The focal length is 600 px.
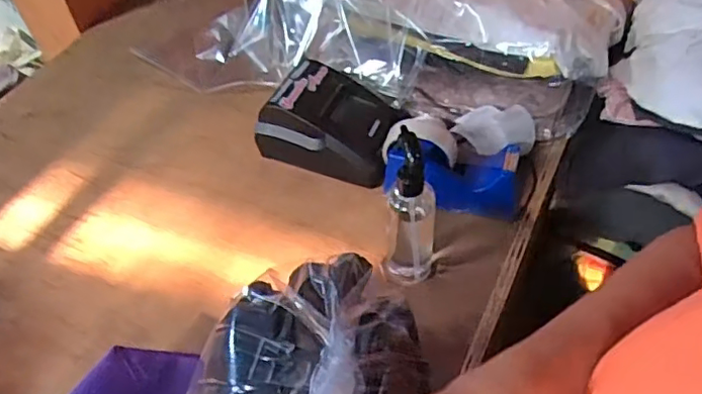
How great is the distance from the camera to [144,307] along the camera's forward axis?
0.687m

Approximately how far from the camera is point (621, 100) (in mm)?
775

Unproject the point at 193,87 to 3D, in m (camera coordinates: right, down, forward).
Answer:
(-0.245, -0.171, 0.933)

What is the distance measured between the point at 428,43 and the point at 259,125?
0.261 m

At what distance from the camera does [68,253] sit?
0.743m

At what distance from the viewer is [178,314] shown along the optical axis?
2.222 ft

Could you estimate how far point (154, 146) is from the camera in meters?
0.872

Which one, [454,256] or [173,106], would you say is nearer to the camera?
[454,256]

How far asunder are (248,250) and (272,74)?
0.298 meters

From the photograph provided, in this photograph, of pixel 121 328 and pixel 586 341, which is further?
pixel 121 328

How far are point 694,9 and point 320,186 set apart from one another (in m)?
0.510

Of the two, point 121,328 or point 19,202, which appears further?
point 19,202

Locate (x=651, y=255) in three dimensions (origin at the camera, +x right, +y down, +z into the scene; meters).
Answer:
(0.172, 0.033, 0.343)

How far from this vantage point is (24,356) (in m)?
0.665

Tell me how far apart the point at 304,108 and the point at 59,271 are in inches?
14.14

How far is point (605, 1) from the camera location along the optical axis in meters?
0.841

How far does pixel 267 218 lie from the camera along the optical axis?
0.765 m

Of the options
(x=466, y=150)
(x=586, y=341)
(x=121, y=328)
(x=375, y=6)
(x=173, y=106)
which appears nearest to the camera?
(x=586, y=341)

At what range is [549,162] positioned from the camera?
0.765 meters

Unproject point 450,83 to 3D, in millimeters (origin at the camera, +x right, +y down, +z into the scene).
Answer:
(139, -158, 834)

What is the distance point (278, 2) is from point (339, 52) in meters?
0.124

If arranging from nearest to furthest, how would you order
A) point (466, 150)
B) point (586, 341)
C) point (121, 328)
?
point (586, 341), point (121, 328), point (466, 150)

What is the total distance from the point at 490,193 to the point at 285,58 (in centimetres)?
38.4
